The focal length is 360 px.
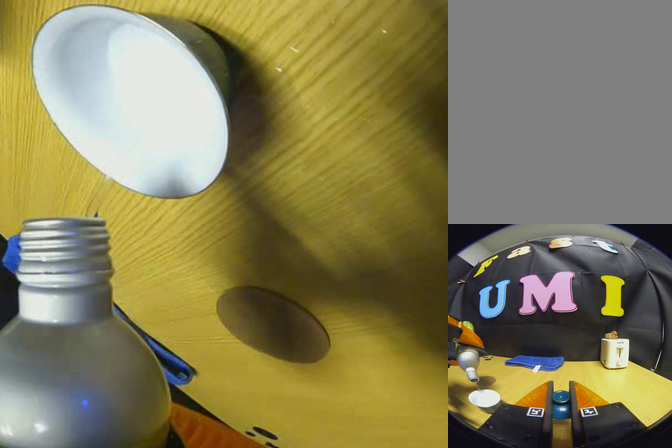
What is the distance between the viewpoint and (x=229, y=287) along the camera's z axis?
0.868 ft

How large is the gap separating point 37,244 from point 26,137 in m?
0.255

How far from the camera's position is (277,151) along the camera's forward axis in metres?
0.157

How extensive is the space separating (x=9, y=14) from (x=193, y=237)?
0.214 metres

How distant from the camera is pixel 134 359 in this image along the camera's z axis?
0.084 metres

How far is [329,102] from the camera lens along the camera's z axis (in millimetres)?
125

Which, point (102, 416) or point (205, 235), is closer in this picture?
point (102, 416)

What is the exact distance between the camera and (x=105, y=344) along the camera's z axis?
0.264ft

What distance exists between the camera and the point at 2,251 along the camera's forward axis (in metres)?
0.534

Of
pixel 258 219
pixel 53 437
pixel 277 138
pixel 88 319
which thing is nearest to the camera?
pixel 53 437

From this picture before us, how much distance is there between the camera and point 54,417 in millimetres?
63

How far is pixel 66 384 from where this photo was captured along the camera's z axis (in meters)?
0.068

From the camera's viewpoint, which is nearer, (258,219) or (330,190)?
(330,190)

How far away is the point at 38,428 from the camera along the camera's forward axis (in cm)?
6.0

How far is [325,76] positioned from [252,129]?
4.8 centimetres

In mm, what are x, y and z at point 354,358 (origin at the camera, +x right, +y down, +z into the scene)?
(112, 108, 248)

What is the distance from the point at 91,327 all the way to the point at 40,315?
0.045 feet

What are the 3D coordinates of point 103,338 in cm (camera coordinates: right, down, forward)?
(-2.9, 3.3, 8.1)

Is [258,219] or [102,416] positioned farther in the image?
[258,219]

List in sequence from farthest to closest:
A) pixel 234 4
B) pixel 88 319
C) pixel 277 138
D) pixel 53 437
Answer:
pixel 277 138, pixel 234 4, pixel 88 319, pixel 53 437

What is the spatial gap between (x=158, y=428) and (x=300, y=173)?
127 mm

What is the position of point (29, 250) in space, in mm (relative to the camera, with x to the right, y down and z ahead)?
(-48, 7, 78)

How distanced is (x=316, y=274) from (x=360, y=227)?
0.053 m
